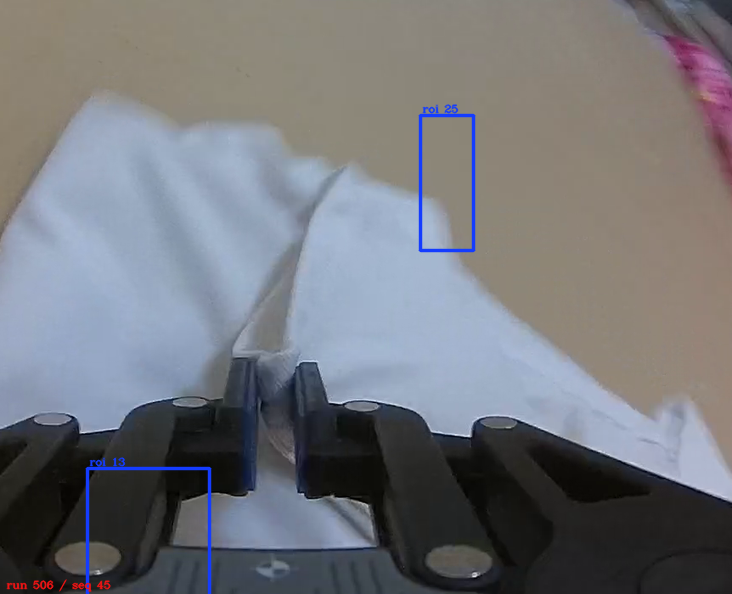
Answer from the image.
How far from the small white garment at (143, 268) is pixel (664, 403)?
0.348 m

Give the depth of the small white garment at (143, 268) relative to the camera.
0.180 m

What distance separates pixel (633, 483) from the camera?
0.082 m

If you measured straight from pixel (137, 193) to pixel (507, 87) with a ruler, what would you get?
0.361 m

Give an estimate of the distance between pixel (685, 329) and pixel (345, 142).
0.343 m

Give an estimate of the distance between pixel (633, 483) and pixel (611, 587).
0.026 m

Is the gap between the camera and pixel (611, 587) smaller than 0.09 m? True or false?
True

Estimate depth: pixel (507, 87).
0.471 m

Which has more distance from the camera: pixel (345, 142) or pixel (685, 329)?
Pixel (685, 329)

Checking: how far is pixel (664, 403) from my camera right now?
0.388 m

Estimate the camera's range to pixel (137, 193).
0.188 m

